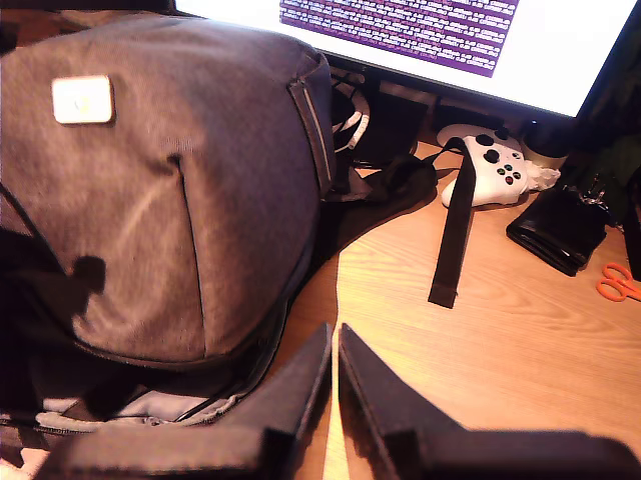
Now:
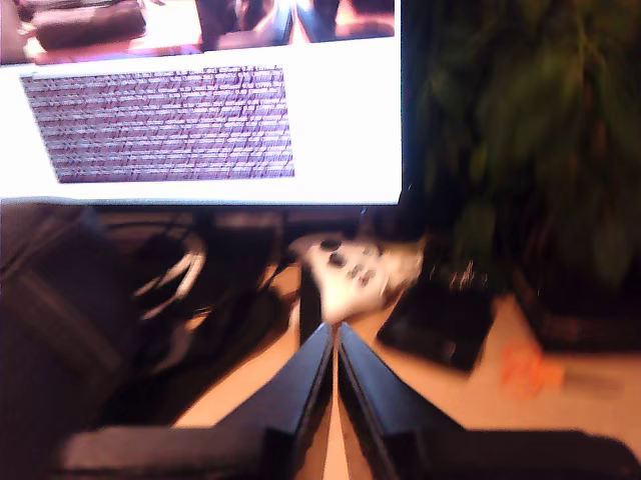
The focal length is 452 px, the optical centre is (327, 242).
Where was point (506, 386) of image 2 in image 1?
[598, 289]
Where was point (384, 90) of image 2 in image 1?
[606, 28]
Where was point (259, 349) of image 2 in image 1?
[412, 208]
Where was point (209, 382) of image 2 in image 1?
[375, 222]
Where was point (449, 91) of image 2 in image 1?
out of view
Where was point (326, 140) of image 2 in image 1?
[533, 54]
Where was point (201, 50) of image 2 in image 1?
out of view
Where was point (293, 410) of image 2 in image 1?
on the gripper
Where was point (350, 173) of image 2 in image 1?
[539, 88]
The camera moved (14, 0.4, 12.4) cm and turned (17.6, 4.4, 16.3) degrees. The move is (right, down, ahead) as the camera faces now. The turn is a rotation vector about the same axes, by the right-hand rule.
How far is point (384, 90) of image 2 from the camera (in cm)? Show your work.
In image 1: (606, 28)
Lens distortion: small
Corrected for the turn = (606, 28) rotated by (-17.6, -4.4, -16.3) degrees = (492, 130)
Disparity in x = 492 − 384 = 108 px
Pixels from centre = 492 − 327 = 165 px
Depth = (focal length × move right − pixels from centre × move ahead) / disparity = (452 × 14 − 165 × 12.4) / 108 = (6328 − 2046) / 108 = 4282 / 108 = 39.6 cm
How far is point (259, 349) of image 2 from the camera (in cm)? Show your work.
In image 1: (412, 208)
Lens distortion: small
Corrected for the turn = (412, 208) rotated by (-17.6, -4.4, -16.3) degrees = (385, 329)
Disparity in x = 385 − 259 = 126 px
Pixels from centre = 385 − 327 = 58 px
Depth = (focal length × move right − pixels from centre × move ahead) / disparity = (452 × 14 − 58 × 12.4) / 126 = (6328 − 719.2) / 126 = 5608.8 / 126 = 44.5 cm
